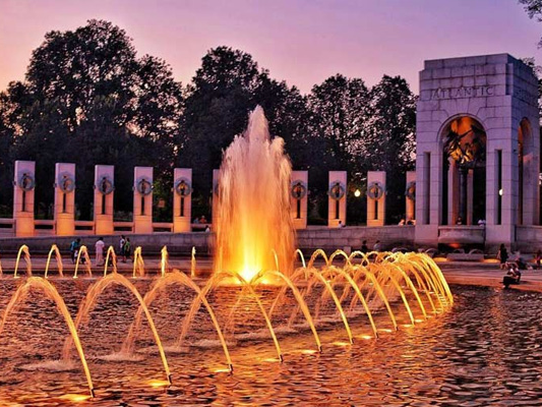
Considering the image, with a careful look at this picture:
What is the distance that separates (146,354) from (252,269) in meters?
15.7

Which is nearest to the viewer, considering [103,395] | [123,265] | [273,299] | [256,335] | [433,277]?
[103,395]

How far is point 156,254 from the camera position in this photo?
41.7 metres

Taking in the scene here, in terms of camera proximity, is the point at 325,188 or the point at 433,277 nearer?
the point at 433,277

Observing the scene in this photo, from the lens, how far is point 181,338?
14.7 m

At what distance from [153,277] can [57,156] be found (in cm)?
3724

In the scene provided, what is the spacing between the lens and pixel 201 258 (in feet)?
135

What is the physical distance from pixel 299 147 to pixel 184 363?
5654 cm

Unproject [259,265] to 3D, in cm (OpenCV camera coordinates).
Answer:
(-37, 204, 2921)

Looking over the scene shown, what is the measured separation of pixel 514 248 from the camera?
4194cm

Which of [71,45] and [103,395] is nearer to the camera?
[103,395]

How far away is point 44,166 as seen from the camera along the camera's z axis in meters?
64.7

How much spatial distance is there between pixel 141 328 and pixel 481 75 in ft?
101

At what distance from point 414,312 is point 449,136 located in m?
27.3

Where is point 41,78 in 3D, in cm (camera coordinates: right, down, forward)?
(-1985, -1076, 7628)

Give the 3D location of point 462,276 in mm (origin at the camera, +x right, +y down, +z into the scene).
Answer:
(6557, 2494, 30133)

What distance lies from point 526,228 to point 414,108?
3755 centimetres

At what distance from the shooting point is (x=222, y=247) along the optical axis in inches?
1178

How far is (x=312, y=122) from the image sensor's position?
251ft

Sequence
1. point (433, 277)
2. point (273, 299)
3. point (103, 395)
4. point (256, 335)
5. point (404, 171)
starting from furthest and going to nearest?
point (404, 171) → point (433, 277) → point (273, 299) → point (256, 335) → point (103, 395)

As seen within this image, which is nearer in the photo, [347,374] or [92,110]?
[347,374]

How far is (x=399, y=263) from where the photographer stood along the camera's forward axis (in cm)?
2832

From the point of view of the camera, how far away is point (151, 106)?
7906 centimetres
